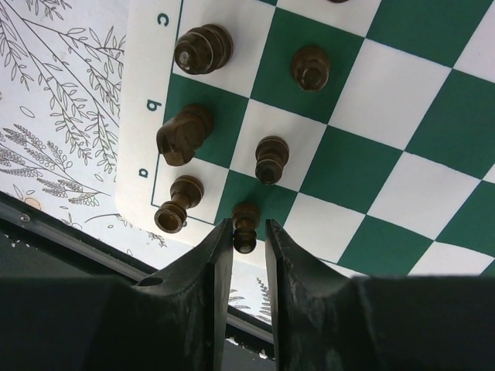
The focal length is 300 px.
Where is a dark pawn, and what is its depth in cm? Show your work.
Pixel: (246, 212)
Endpoints: (245, 203), (245, 253)
Size in the image = 253 - 203 = 50 px
True size ≈ 2.7 cm
Depth = focal length · true size / size in the image = 300 · 2.7 / 50 = 16.2 cm
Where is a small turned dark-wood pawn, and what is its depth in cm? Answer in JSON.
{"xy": [186, 189], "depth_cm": 15.3}
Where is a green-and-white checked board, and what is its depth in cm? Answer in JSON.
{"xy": [385, 189], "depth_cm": 14.8}
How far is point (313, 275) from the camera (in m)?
0.080
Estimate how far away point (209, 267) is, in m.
0.089
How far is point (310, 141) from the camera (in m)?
0.142
